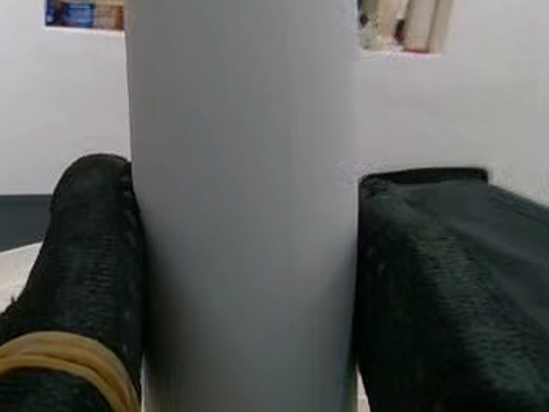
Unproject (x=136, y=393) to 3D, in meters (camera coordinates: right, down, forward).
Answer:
(-0.014, 0.019, 0.063)

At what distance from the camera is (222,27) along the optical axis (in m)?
0.072

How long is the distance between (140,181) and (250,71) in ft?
0.069

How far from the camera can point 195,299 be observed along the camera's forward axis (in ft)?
0.258

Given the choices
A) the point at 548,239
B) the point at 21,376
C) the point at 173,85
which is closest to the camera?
the point at 21,376

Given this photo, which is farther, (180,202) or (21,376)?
(180,202)

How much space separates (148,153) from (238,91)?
1.5 cm

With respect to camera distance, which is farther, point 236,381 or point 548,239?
point 548,239

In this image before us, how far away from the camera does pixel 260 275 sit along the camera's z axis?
77mm

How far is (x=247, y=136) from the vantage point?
0.243ft

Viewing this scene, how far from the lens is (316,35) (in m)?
0.074

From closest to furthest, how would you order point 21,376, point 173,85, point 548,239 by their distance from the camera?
point 21,376 → point 173,85 → point 548,239

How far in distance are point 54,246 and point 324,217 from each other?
3.3 cm

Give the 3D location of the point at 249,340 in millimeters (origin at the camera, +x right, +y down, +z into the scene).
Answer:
(-3, 16, 78)

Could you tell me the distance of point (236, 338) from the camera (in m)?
0.078

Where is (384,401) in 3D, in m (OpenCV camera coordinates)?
(0.012, 0.022, 0.076)

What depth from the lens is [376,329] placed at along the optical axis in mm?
80

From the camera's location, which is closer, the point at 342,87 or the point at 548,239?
the point at 342,87

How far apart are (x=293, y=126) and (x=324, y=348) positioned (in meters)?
0.029

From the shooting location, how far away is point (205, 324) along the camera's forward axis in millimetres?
79

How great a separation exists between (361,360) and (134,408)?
1.40 inches

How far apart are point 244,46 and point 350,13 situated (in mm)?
16

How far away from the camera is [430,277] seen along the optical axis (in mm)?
72
